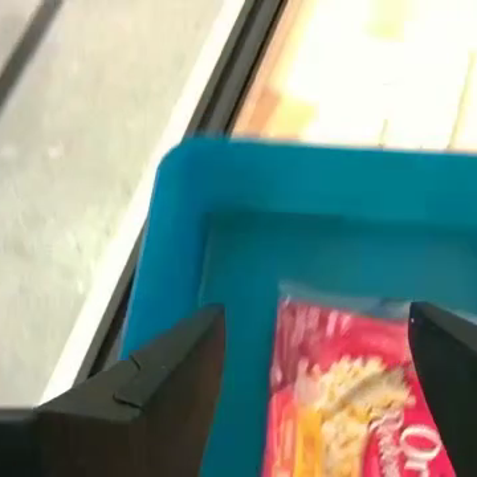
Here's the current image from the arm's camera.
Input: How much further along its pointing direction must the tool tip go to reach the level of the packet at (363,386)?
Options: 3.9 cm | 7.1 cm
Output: 7.1 cm
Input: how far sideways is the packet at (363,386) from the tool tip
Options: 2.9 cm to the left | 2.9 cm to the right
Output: 2.9 cm to the right
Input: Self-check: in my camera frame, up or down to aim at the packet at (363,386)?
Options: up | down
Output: down
